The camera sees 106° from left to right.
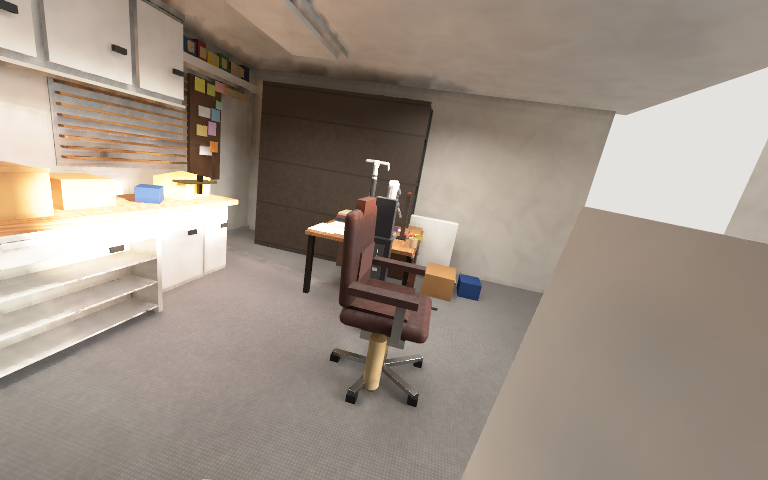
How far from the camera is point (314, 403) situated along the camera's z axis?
189.7cm

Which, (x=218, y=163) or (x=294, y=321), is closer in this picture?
(x=294, y=321)

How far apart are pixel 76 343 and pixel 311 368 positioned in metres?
1.66

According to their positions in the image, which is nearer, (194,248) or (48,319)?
(48,319)

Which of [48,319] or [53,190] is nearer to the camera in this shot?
[48,319]

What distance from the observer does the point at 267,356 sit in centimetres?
225.0

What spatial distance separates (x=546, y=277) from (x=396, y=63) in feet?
12.55

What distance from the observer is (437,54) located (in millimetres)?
3098

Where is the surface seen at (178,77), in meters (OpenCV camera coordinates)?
(-2.233, -1.766, 3.163)

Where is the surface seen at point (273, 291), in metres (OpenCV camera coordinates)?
(-1.246, 0.581, 3.284)

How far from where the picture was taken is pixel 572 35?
7.559 ft

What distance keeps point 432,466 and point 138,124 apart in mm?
4269

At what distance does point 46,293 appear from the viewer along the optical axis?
1962 mm

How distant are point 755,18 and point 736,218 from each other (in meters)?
3.58

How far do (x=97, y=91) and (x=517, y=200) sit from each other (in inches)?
201.80

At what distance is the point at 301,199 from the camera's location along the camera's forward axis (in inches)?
174.42

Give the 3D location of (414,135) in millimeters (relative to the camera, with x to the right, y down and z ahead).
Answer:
(409, -1403, 3908)

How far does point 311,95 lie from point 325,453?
4.10 metres

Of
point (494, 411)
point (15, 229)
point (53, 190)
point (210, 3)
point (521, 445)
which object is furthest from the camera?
point (210, 3)

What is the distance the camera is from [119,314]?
7.553 feet

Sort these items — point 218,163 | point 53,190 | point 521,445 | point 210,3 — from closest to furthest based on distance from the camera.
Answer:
point 521,445 → point 53,190 → point 210,3 → point 218,163

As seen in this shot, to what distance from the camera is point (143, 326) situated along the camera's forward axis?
7.725 ft

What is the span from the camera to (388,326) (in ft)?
6.08
